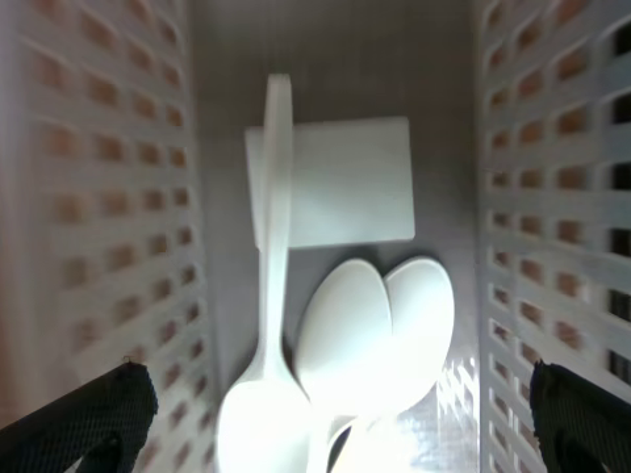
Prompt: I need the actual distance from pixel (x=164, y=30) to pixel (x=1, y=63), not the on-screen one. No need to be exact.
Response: 6 centimeters

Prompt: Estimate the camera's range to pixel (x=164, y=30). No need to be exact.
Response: 15 centimeters

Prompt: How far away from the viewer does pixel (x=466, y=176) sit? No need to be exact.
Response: 16 centimeters

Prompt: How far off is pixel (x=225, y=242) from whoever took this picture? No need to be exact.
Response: 16 centimeters

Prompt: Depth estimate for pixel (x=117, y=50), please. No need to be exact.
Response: 16 centimeters

